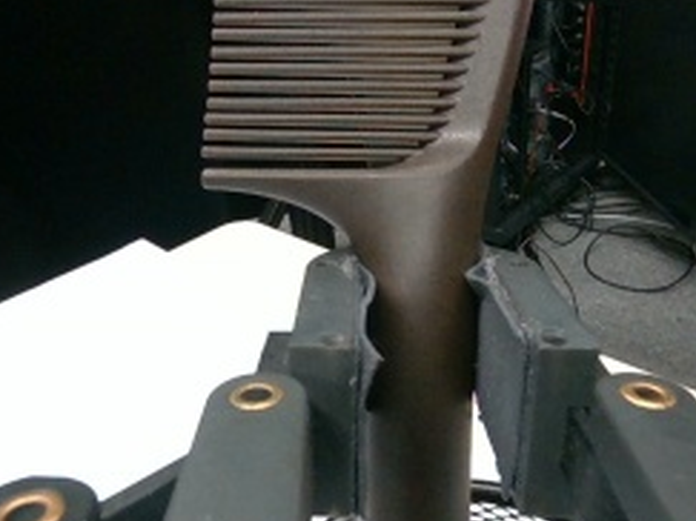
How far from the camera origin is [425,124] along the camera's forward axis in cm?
9.3

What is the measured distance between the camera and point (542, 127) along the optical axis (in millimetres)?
1742

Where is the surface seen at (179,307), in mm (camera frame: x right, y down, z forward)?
(-111, 31, 415)

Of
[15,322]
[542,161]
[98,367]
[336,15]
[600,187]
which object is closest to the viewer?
[336,15]

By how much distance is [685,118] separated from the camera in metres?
1.41

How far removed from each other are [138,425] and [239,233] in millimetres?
242

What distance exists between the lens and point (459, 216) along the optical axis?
0.09 metres

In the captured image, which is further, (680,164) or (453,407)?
(680,164)

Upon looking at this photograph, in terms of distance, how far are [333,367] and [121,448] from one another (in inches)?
10.79

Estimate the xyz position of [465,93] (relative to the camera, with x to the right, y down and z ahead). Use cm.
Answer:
(1.7, -2.5, 9.2)

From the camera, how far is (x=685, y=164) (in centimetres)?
144.1

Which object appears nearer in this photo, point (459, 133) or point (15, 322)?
point (459, 133)

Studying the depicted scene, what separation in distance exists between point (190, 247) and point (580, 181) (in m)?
1.59

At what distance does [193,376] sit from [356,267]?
0.918 ft

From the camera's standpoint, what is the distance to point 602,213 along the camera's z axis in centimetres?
179.0

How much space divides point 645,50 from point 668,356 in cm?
77.6

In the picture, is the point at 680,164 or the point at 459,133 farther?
the point at 680,164

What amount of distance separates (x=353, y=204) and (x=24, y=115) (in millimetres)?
689

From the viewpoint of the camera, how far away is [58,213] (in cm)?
72.1

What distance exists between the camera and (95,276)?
46.0 centimetres

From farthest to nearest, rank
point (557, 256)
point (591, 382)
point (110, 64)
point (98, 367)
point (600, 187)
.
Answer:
point (600, 187)
point (557, 256)
point (110, 64)
point (98, 367)
point (591, 382)

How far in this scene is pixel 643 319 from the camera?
1.37m

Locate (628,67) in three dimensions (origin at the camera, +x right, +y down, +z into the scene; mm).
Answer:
(745, -513, 1625)
